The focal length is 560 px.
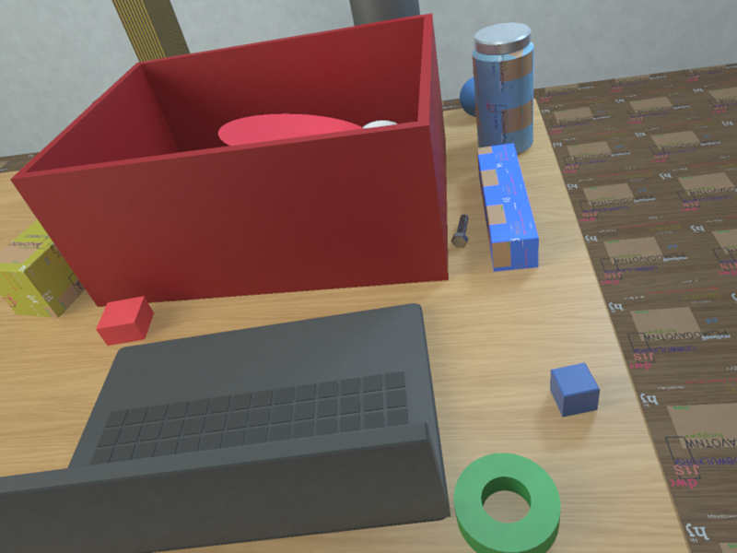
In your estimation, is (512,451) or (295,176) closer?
(512,451)

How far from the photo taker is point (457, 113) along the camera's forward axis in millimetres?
845

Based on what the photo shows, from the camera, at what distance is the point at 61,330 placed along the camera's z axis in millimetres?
622

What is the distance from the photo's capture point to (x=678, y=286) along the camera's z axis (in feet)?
5.787

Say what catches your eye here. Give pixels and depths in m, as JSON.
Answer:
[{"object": "jar", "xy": [504, 86], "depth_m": 0.657}, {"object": "block", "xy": [125, 321], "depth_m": 0.572}, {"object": "laptop", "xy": [239, 409], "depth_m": 0.474}, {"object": "box", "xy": [507, 209], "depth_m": 0.574}]

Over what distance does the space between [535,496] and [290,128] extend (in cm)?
49.4

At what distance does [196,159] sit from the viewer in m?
0.501

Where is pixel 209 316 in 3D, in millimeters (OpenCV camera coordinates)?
(-168, 42, 593)

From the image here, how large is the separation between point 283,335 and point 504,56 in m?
0.400

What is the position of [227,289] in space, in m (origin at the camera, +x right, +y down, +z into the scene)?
(-0.152, 0.014, 0.605)

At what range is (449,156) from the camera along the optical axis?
754mm

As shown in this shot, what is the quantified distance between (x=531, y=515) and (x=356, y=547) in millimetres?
118

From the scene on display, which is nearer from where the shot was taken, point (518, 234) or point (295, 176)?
point (295, 176)

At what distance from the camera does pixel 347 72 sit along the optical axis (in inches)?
28.79

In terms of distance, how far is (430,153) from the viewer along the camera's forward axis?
47.5 cm

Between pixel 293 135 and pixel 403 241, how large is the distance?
0.716ft

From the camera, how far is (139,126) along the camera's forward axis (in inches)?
29.02

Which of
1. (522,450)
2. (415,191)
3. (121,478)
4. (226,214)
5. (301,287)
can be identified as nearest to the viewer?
(121,478)
